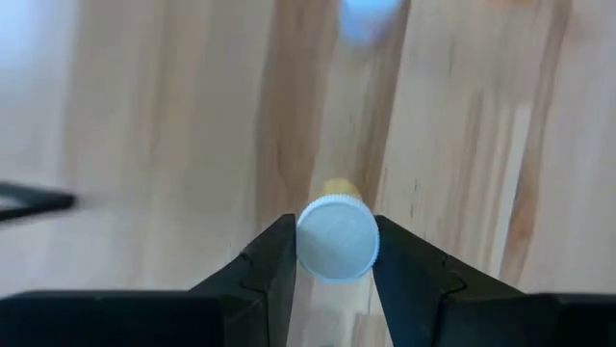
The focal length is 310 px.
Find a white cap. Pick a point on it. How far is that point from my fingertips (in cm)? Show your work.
Where the fingertips would meet: pixel (338, 230), depth ≈ 11.0 cm
White cap: pixel (336, 239), depth ≈ 9.3 cm
Forward = object depth − fingertip depth = 9.3 − 11.0 = -1.7 cm
Right of the fingertips ≈ -0.2 cm
Down from the fingertips ≈ 0.0 cm
Straight-line distance = √(forward² + right² + down²) = √((-1.7)² + (-0.2)² + 0.0²) = 1.7 cm
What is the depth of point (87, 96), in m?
0.220
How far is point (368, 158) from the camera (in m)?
0.213
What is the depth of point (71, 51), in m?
0.219
